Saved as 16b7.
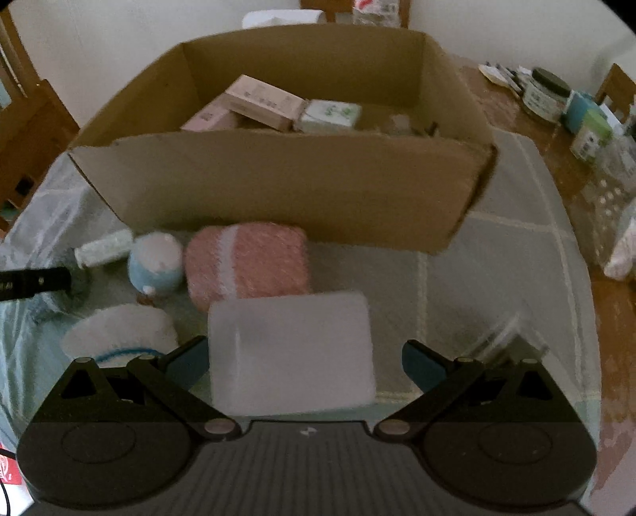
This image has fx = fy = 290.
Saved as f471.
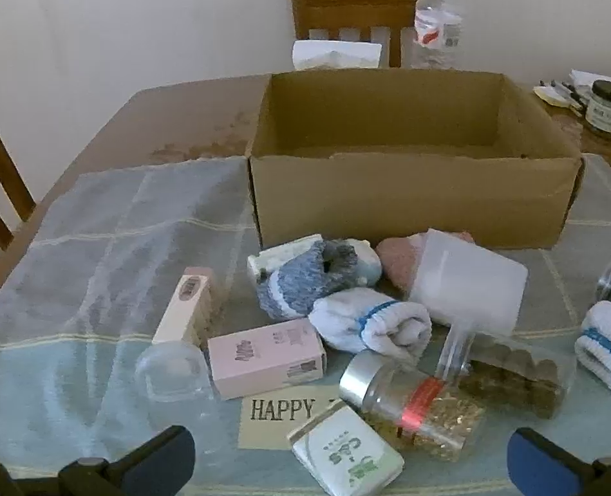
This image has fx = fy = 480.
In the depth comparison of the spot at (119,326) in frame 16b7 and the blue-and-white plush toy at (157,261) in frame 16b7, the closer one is the spot at (119,326) in frame 16b7.
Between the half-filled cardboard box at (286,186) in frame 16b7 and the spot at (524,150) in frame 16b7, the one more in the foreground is the half-filled cardboard box at (286,186) in frame 16b7.
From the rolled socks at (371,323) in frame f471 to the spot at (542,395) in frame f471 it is 12.4 cm.
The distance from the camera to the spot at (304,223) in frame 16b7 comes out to 19.8 cm.
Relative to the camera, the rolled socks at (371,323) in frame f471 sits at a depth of 30.1 cm.
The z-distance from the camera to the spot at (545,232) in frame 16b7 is 20.9 cm.
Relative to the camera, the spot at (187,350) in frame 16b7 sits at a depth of 10.5 cm.
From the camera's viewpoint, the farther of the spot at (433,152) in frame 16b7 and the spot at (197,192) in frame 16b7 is the spot at (197,192) in frame 16b7.
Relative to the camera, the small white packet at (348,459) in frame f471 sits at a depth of 26.5 cm.
